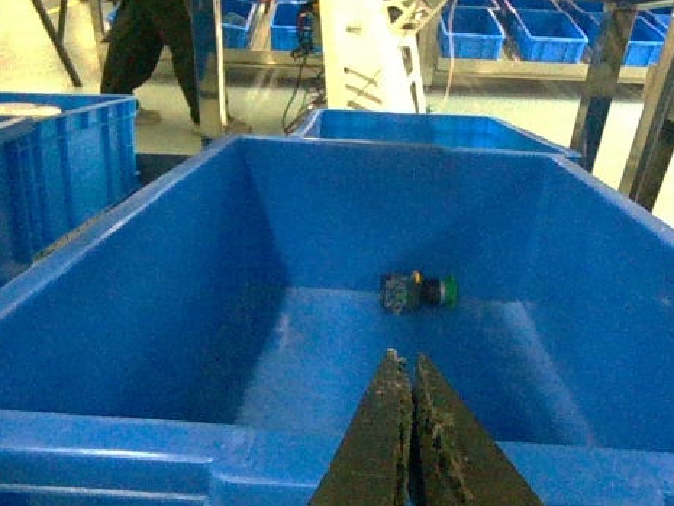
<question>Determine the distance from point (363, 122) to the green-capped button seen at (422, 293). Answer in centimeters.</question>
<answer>Approx. 49.5 centimeters</answer>
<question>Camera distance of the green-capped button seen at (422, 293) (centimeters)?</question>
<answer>Approx. 60.6 centimeters</answer>
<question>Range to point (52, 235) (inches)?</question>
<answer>Approx. 29.2 inches</answer>
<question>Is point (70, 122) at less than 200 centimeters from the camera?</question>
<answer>Yep</answer>
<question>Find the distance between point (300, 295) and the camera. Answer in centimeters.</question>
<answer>Approx. 64.2 centimeters</answer>
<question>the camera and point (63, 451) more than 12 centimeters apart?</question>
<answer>Yep</answer>
